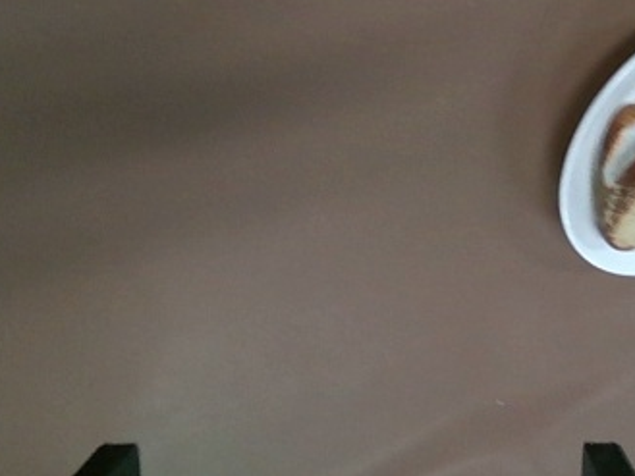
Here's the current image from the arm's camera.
Q: Please compute the straight-line distance between point (242,24) and point (35,58).
[1] 384 millimeters
[2] 102 millimeters
[3] 198 millimeters
[4] 743 millimeters
A: 2
Q: Please compute the straight-line distance between point (634,199) and point (155,81).
[1] 315 millimeters
[2] 1232 millimeters
[3] 623 millimeters
A: 1
Q: Please compute the straight-line distance between point (383,110) and point (6,191).
[1] 420 millimeters
[2] 212 millimeters
A: 2
Q: Distance from camera: which is greater, point (22,423) or point (242,24)?
[1] point (242,24)
[2] point (22,423)
A: 2
Q: Less than 900 millimeters between the lens and point (383,110)?
[1] Yes
[2] No
A: 1
Q: Can you tell me which is farther away, point (634,199) or point (155,81)?
[1] point (155,81)
[2] point (634,199)
A: 2
Q: What distance is point (6,191) from the camera at?
[1] 1843 millimeters
[2] 3868 millimeters
[3] 418 millimeters
[4] 878 millimeters
A: 3
